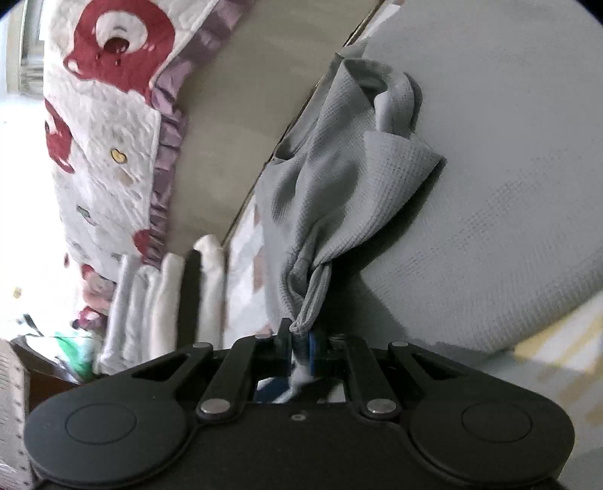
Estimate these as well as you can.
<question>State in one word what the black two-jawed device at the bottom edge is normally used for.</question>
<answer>Grasping</answer>
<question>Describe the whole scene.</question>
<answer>A black two-fingered gripper at the bottom pinches a bunched-up part of a grey textured cloth spread over a patterned surface. On the left, several folded white and dark fabric items stand in a row. Behind them is a white quilted cover with red bear designs and a ruffled purple edge, next to a beige panel.</answer>
<question>Need depth of the folded white clothes at 158,302 from the camera.</question>
<answer>~20.3 in</answer>
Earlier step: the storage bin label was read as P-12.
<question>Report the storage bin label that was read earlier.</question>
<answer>P-12</answer>
<question>Measure the straight-line distance from the folded white clothes at 158,302 to the point at 260,26.</question>
<answer>~21.1 in</answer>
<question>Compare the point at 302,46 with the point at 191,267: which one is closer to the camera?</question>
<answer>the point at 302,46</answer>
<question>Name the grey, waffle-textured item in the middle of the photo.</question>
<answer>A piece of grey fabric</answer>
